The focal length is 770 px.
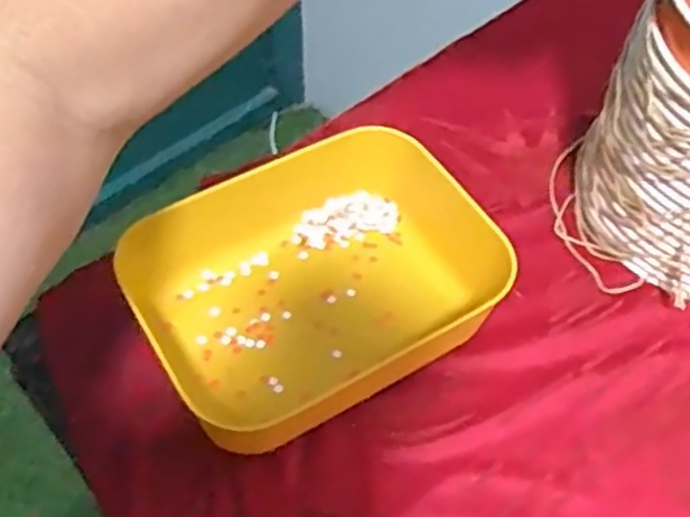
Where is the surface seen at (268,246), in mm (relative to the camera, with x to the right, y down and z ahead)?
(-48, -7, 479)

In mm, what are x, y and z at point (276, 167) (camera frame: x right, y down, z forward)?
(-40, -54, 454)

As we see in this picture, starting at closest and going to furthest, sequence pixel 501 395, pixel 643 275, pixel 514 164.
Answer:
pixel 501 395
pixel 643 275
pixel 514 164

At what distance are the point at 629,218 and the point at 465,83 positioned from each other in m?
0.170

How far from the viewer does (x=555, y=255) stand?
481mm

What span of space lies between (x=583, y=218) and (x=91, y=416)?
322mm

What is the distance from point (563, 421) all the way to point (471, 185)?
16.7 cm

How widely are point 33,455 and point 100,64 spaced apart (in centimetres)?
121.6

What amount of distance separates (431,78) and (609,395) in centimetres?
26.6

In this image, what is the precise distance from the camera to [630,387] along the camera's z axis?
1.415 ft

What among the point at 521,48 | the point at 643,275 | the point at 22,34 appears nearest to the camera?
the point at 22,34

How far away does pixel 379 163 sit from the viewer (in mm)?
481

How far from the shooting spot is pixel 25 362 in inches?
17.88

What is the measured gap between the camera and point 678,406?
1.396 feet

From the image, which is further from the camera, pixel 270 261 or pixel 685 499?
pixel 270 261

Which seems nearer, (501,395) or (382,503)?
(382,503)

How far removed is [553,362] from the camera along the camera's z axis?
43.9 cm

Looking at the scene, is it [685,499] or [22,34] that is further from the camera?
[685,499]

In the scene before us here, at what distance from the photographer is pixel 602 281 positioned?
470mm

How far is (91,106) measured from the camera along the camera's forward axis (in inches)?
9.60

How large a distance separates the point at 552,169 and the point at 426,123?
0.091 meters

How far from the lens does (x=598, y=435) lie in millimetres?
416

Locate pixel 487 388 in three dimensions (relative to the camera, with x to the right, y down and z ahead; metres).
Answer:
(0.079, 0.072, 0.429)
